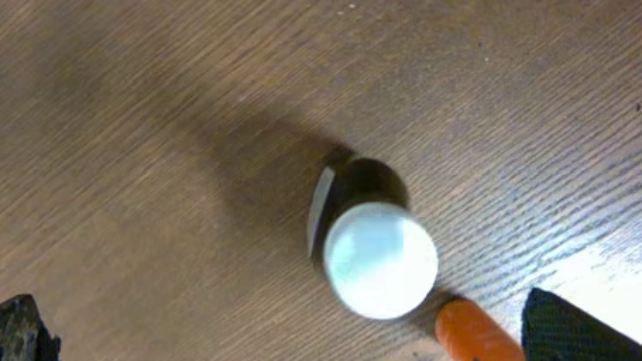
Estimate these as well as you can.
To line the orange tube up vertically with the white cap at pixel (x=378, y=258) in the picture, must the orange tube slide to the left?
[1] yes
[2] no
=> 1
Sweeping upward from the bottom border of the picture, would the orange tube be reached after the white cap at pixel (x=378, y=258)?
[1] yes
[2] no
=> 2
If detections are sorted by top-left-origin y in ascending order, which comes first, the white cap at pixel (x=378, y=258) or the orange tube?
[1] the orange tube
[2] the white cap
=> 2
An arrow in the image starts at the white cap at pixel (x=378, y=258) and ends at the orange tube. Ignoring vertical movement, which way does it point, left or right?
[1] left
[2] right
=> 2
